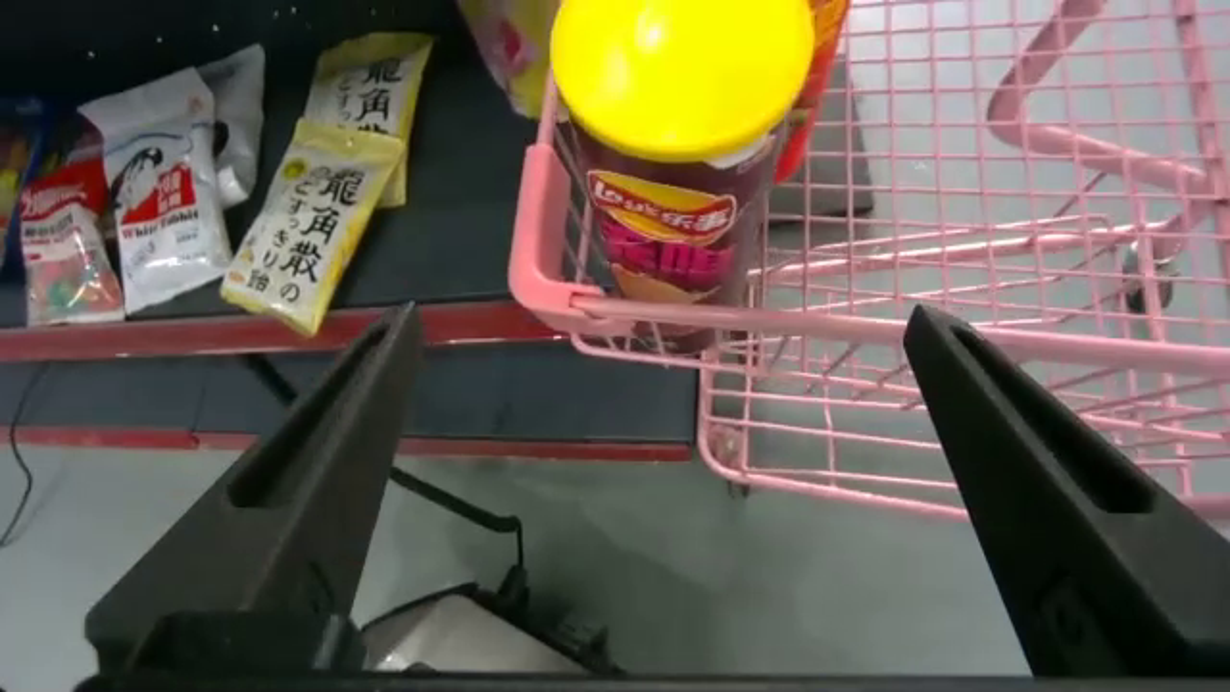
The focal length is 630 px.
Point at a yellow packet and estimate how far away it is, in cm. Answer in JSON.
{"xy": [339, 162], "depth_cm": 57.6}
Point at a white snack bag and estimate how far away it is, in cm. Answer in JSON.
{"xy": [150, 122], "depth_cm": 62.1}
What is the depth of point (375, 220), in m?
0.570
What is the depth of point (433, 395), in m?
0.964
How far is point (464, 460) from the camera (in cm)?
102.9
